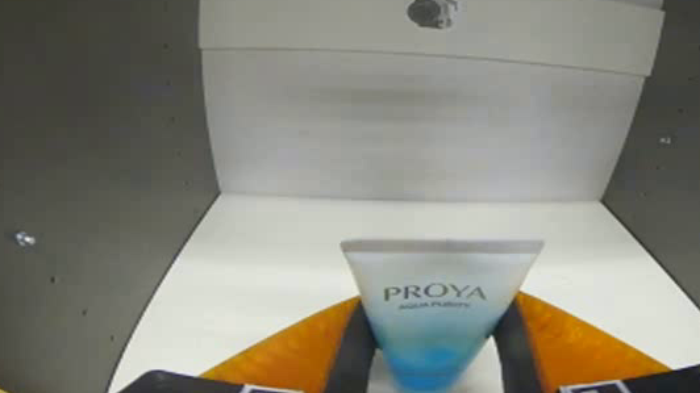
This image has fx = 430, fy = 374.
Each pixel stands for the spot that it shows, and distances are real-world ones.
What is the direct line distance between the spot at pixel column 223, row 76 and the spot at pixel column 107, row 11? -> ~159 mm
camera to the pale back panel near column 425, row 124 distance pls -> ~369 mm
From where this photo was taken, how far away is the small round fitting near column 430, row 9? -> ~312 mm
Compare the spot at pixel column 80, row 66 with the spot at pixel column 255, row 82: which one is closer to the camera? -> the spot at pixel column 80, row 66
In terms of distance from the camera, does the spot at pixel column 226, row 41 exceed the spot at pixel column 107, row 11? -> yes
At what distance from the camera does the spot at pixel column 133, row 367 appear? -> ~219 mm
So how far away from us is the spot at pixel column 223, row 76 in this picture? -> ~350 mm
